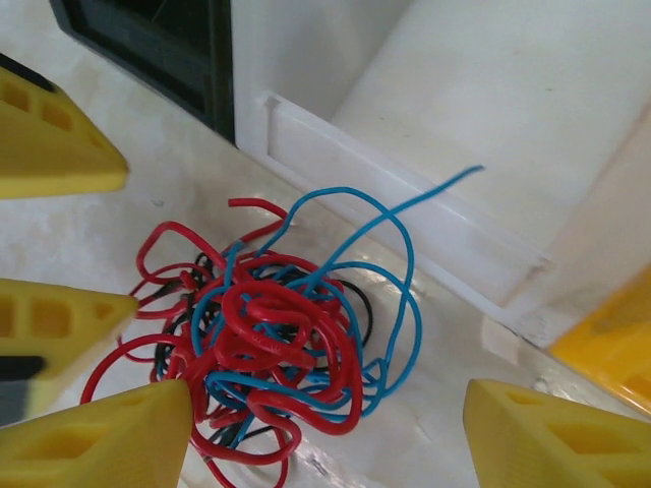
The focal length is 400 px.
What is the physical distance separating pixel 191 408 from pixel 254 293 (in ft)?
0.101

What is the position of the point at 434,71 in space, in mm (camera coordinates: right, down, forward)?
(43, -70, 159)

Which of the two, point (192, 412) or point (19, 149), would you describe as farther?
point (19, 149)

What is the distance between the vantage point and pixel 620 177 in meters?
0.134

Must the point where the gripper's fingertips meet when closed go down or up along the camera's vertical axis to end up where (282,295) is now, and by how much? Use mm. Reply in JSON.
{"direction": "up", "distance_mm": 23}

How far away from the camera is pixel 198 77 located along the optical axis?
0.472 feet

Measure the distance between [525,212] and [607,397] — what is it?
0.215 ft

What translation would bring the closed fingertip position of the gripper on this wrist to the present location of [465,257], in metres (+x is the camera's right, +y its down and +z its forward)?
(0.038, -0.033, 0.018)

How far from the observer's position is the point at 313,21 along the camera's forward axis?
0.423 ft

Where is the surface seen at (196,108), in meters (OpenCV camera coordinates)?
(-0.049, -0.054, 0.153)

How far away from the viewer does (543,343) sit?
0.107 metres

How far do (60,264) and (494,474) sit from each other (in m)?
0.215

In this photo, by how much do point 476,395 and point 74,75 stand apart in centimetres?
25.6

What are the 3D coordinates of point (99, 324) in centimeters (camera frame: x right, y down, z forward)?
(-6.3, 2.1, 11.1)

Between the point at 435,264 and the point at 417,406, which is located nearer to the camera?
the point at 435,264

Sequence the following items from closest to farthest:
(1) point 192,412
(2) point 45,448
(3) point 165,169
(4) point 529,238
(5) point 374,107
(2) point 45,448
(1) point 192,412
(4) point 529,238
(5) point 374,107
(3) point 165,169

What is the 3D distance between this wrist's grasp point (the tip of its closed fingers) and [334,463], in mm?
72

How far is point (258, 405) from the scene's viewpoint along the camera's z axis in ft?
0.326

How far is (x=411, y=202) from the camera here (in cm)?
11.4

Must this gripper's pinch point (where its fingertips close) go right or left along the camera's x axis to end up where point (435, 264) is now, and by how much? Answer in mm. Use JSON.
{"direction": "right", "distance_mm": 33}

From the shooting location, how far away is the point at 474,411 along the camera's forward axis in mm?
89

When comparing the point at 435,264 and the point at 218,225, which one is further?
the point at 218,225

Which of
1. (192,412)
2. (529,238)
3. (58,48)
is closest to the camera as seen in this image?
(192,412)

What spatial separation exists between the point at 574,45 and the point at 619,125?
35 mm

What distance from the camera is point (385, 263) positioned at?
156mm

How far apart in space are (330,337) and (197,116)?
0.102m

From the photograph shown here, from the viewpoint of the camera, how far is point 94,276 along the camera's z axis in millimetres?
197
